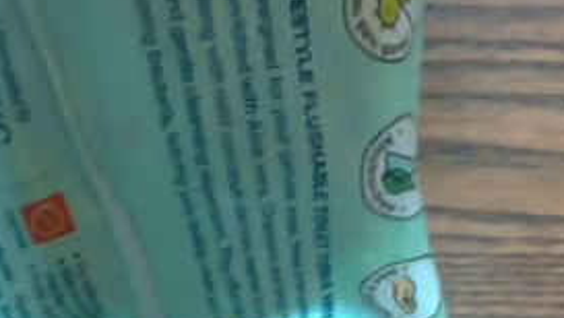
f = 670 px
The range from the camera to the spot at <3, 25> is 86 millimetres.
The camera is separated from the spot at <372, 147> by 92 millimetres.
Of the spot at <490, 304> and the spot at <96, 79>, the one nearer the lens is the spot at <96, 79>.
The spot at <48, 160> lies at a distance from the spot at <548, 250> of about 83 millimetres.
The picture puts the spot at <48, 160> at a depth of 88 millimetres.
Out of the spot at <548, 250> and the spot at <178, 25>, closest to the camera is the spot at <178, 25>.
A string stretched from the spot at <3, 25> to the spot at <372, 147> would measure 51 millimetres.
